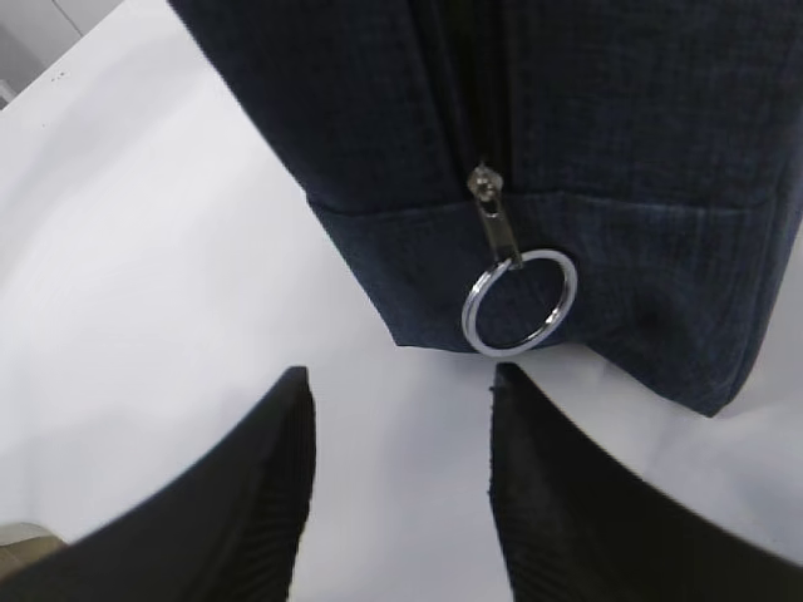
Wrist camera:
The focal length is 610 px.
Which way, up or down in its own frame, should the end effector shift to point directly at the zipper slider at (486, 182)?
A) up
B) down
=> A)
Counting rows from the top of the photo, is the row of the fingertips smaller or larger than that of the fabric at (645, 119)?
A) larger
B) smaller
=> A)
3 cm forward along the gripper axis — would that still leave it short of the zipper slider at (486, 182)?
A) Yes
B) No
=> B)
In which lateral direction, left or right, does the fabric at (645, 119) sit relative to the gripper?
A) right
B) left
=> A)
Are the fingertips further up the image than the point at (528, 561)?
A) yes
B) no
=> A)
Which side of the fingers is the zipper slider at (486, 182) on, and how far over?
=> 1.8 cm to the right
